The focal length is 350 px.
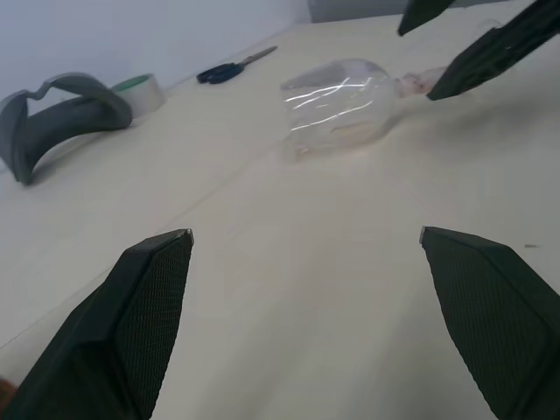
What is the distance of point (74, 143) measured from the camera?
0.523 meters

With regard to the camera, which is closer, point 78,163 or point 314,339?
point 314,339

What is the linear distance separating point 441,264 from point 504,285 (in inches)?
0.95

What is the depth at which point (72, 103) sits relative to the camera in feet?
1.552

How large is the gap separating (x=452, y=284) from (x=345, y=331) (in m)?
0.090

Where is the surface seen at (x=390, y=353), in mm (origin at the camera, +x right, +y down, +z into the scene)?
(46, 59, 144)

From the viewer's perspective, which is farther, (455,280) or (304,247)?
(304,247)

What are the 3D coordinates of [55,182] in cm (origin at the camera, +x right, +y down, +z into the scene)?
(-27.5, -3.8, 41.6)

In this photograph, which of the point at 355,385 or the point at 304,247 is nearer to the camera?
the point at 355,385

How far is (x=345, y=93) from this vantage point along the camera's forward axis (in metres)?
0.280

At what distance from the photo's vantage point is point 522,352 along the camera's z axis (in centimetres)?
6.2

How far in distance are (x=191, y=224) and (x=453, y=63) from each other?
8.53 inches

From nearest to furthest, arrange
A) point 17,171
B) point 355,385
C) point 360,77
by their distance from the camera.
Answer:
1. point 355,385
2. point 360,77
3. point 17,171

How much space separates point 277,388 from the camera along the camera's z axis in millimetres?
149

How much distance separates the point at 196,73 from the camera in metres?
0.705

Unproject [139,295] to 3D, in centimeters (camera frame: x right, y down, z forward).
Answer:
(-2.7, 1.6, 6.5)

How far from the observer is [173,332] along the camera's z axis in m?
0.083

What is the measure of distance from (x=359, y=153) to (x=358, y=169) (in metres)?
0.024

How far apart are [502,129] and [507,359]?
256 millimetres

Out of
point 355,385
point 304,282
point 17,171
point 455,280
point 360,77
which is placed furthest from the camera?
point 17,171

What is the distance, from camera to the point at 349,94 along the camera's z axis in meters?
0.281

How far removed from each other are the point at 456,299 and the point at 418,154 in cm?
20.8

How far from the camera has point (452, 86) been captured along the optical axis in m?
0.226
